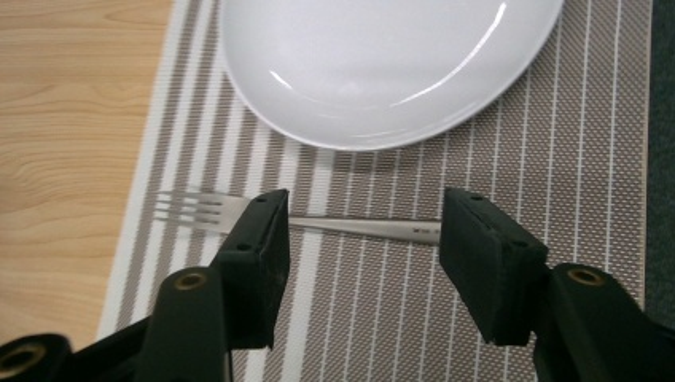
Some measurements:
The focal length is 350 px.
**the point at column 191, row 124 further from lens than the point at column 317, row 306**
Yes.

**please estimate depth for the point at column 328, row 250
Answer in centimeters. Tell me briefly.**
Looks like 19.8 centimeters.

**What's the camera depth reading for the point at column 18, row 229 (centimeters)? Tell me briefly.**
Roughly 27.5 centimeters.

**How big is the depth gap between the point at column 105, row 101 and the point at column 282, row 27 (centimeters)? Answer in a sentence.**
It's 4.2 centimeters farther away.

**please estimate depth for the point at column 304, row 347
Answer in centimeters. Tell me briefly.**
Maybe 19.3 centimeters.

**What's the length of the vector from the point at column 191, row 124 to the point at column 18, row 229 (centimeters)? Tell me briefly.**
Around 17.4 centimeters.

